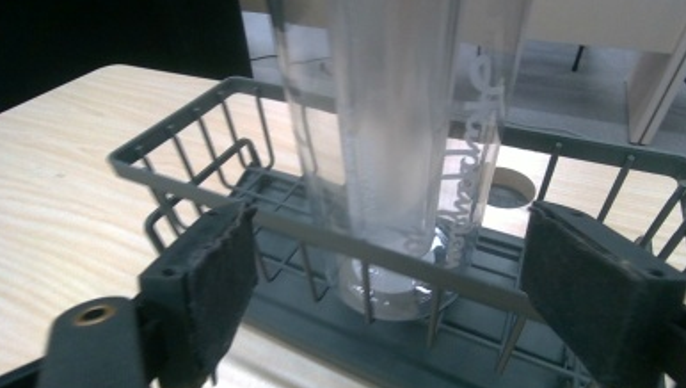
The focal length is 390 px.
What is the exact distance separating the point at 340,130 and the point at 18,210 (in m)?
0.340

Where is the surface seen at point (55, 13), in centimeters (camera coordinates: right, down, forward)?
(-65.1, -41.0, 89.1)

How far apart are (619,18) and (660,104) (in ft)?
1.073

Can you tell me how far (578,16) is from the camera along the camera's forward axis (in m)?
1.253

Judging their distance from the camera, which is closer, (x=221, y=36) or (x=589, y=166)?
(x=589, y=166)

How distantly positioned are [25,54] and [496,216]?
104.9 cm

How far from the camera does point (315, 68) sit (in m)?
0.102

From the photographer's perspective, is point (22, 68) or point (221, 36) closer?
point (22, 68)

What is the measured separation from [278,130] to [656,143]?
1.599m

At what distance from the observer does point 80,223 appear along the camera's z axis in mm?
303

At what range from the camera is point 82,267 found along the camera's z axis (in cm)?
26.8

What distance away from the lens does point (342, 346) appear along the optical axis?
0.631 feet

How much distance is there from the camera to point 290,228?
5.61 inches

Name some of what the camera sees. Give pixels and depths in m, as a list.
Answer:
- bottle (404,118): 0.102 m

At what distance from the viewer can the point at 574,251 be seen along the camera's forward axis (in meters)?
0.076

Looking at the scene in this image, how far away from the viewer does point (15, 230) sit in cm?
30.4

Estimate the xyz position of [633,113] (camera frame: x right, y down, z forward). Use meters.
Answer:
(1.110, -0.310, 1.438)

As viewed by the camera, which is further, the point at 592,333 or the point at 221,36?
the point at 221,36
